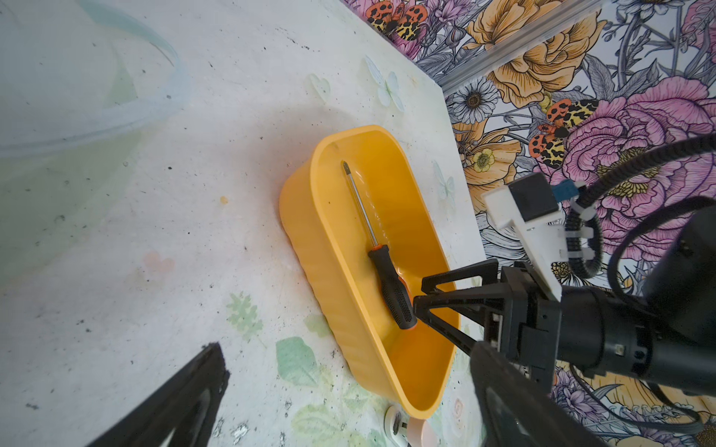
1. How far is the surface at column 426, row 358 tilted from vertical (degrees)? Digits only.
6
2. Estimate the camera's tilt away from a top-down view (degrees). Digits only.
51
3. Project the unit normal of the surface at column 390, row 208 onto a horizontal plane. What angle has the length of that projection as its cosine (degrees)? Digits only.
6
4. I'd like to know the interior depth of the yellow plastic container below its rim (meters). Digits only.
0.07
